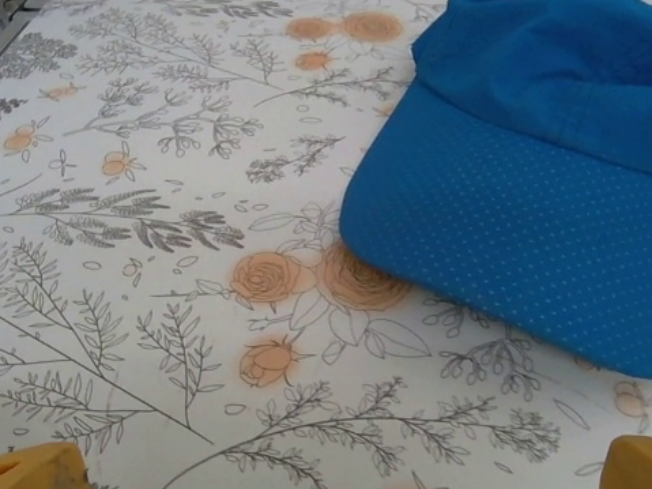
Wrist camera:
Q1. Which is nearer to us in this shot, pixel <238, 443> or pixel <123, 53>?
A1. Comparing pixel <238, 443> and pixel <123, 53>, the smaller distance from the camera belongs to pixel <238, 443>.

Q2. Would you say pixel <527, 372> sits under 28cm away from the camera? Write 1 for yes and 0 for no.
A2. 1

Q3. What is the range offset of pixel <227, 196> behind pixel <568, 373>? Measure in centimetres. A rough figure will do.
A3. From the camera, pixel <227, 196> is more distant than pixel <568, 373> by 6cm.

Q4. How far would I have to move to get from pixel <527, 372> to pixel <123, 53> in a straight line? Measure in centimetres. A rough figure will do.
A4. Going straight from pixel <527, 372> to pixel <123, 53> covers 29cm.

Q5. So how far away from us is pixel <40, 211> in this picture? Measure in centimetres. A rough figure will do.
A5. Seen from the camera, pixel <40, 211> lies at a depth of 25cm.

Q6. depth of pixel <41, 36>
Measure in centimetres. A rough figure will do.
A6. Along the camera's viewing axis, pixel <41, 36> is 35cm out.

